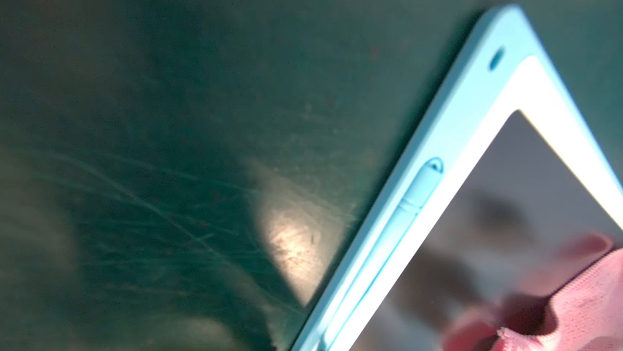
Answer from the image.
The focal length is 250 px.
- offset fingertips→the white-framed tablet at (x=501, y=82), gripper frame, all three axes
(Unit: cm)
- right: 5.1cm / up: 8.4cm / forward: 0.7cm
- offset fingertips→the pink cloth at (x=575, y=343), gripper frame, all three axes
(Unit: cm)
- right: 21.7cm / down: 9.4cm / forward: 6.3cm
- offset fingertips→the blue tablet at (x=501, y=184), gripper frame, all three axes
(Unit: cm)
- right: 6.8cm / up: 5.4cm / forward: 1.5cm
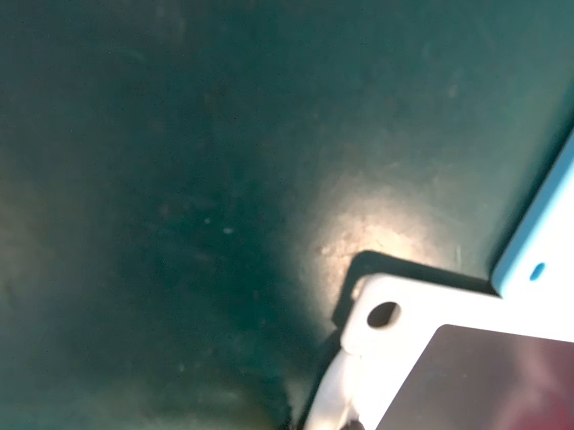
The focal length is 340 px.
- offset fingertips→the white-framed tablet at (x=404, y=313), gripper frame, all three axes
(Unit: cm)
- right: 1.9cm / up: 3.2cm / back: 0.1cm
